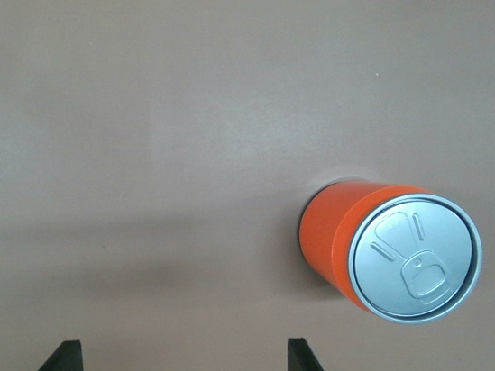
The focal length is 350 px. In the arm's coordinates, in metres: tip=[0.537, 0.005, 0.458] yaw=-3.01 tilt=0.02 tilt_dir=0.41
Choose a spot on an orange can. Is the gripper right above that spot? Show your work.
Orange can: pixel (398, 247)
Going straight down, the gripper lands at: (206, 218)
Error right in the image ~ 0.245 m
Error up in the image ~ -0.013 m
Image right, in the arm's axes = (cos(yaw), sin(yaw)) = (cos(-3.01), sin(-3.01)) = (-0.991, -0.131)
Image up, in the arm's axes = (-sin(yaw), cos(yaw)) = (0.131, -0.991)
Move = error right * image right + error up * image up = 0.245 * (-0.991, -0.131) + (-0.013) * (0.131, -0.991) = (-0.244, -0.019) m
New position = tip + move = (0.537, 0.005) + (-0.244, -0.019) = (0.293, -0.014) m
Length of the move = sqrt((-0.244)**2 + (-0.019)**2) = 0.245 m
Lined up (within 0.02 m)? 0.245 >= 0.02, so no
